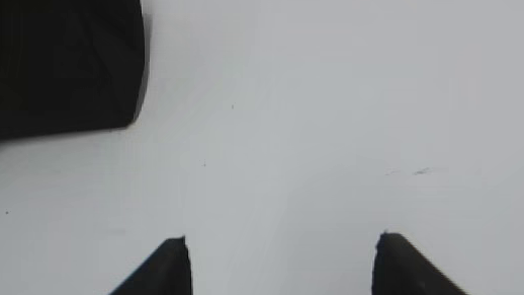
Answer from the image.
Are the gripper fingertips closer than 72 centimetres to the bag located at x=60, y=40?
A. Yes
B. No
A. Yes
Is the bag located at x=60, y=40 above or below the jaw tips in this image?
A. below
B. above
B. above
